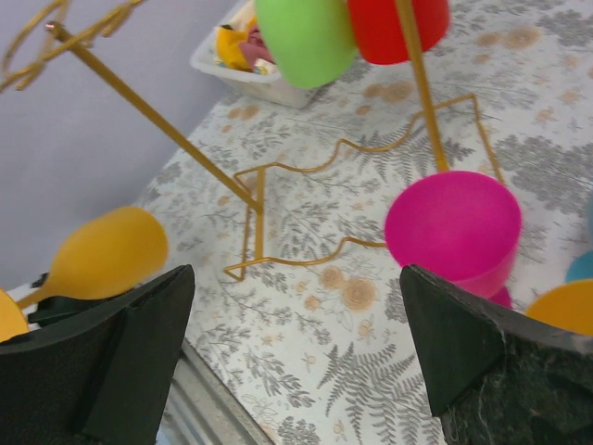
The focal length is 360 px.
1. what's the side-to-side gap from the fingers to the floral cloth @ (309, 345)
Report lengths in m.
0.012 meters right.
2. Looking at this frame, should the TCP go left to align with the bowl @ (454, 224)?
Nope.
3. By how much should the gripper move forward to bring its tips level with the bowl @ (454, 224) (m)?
0.105 meters.
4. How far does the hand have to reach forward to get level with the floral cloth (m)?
0.080 meters.
